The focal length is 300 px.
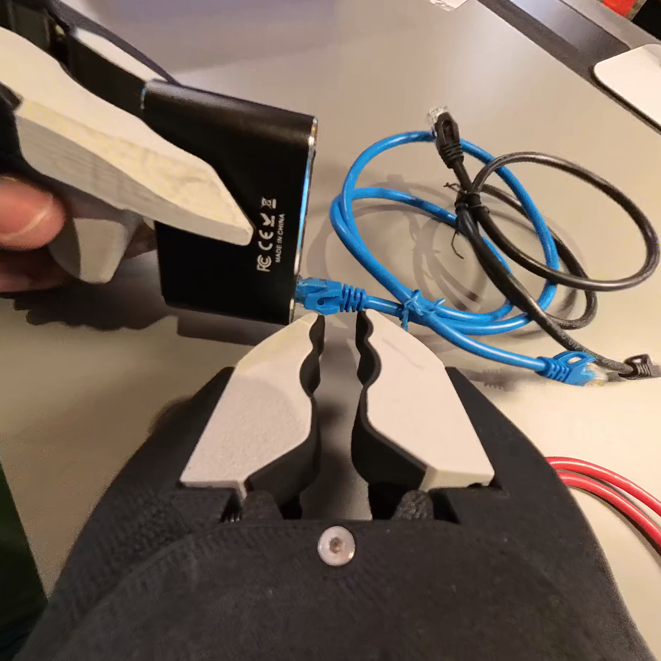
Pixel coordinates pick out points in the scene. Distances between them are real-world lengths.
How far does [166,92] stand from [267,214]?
42 mm

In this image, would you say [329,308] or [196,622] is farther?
[329,308]

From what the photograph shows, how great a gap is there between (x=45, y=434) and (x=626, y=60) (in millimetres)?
629

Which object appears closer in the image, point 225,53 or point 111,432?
point 111,432

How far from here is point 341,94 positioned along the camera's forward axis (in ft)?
0.890

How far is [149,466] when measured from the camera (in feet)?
0.223

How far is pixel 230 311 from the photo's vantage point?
4.91 inches

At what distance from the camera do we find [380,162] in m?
0.242

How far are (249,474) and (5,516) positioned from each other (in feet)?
0.836

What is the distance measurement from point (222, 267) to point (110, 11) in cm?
34.5

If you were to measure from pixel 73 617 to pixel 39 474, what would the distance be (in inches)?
5.10

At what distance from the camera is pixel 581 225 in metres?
0.234

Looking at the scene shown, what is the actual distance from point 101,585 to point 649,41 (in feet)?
2.261

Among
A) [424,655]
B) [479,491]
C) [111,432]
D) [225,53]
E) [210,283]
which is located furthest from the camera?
[225,53]

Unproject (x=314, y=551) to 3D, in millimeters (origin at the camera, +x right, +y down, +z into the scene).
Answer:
(-2, 36, 49)

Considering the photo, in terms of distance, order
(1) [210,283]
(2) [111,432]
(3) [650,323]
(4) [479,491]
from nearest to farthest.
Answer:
(4) [479,491] → (1) [210,283] → (2) [111,432] → (3) [650,323]

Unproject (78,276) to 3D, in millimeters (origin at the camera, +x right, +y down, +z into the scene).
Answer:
(-91, -19, 115)

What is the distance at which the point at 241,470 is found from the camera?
0.066 m

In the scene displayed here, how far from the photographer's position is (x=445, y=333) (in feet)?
0.443

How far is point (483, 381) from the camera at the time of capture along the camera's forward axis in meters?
0.175

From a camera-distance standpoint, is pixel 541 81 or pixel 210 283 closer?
pixel 210 283

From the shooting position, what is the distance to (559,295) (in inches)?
8.07

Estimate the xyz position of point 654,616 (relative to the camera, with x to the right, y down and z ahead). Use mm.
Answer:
(152, 134, 134)
